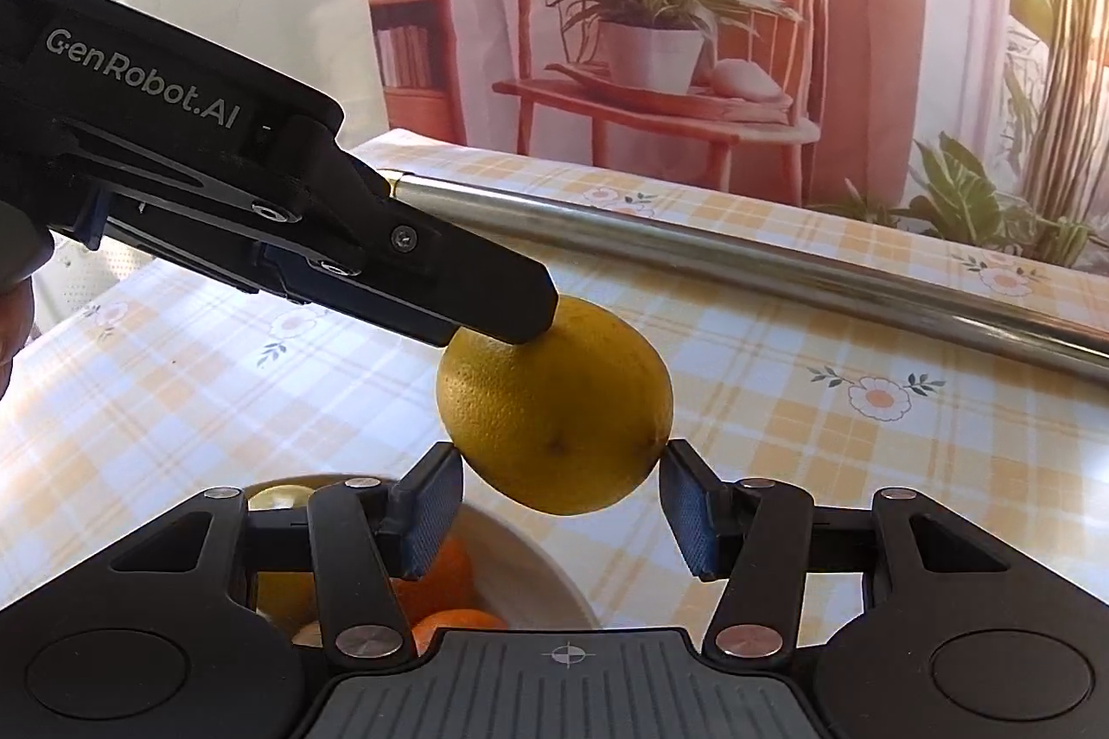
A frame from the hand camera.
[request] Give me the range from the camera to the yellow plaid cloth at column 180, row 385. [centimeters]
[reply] Close to 32.2 cm.
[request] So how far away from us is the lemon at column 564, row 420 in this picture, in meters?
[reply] Somewhere near 0.123 m.
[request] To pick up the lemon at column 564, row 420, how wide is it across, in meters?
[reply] Roughly 0.047 m.
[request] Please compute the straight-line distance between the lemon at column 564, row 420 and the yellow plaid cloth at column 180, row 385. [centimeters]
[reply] 29.6 cm or so.
